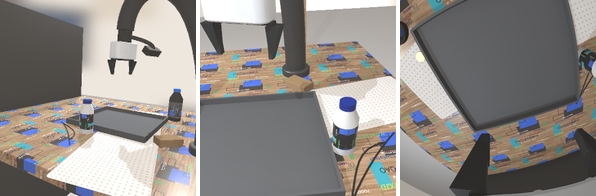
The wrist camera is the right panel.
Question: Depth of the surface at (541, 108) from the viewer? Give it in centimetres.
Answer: 34.7 centimetres.

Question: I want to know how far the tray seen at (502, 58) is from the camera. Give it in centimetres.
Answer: 26.8 centimetres.

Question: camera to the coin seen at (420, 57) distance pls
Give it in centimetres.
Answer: 25.7 centimetres.

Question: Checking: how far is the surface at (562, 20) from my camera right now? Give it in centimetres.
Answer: 21.9 centimetres.

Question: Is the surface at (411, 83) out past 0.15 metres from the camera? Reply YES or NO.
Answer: YES.

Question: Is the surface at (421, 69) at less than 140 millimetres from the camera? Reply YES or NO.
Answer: NO.

